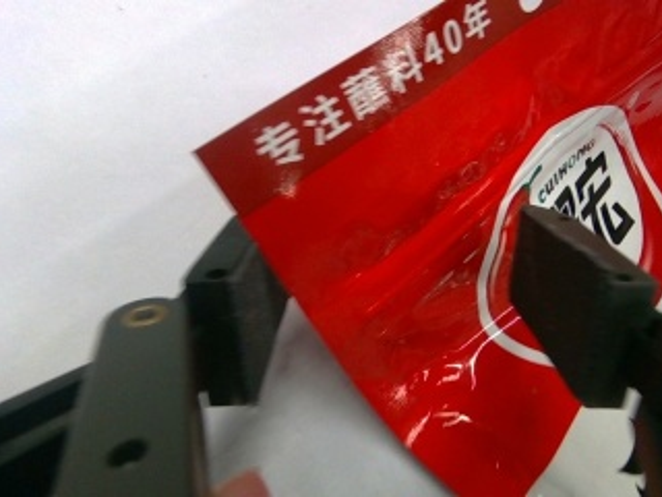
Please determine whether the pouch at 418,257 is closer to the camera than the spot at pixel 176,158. Yep.
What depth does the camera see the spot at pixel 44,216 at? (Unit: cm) The depth is 12.1 cm.
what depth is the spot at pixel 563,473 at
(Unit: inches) Looks like 3.7 in.
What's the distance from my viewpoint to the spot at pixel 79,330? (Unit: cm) Approximately 10.8 cm.
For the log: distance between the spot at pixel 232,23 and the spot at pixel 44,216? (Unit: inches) Close to 3.5 in.
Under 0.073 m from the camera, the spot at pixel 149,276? Nope.
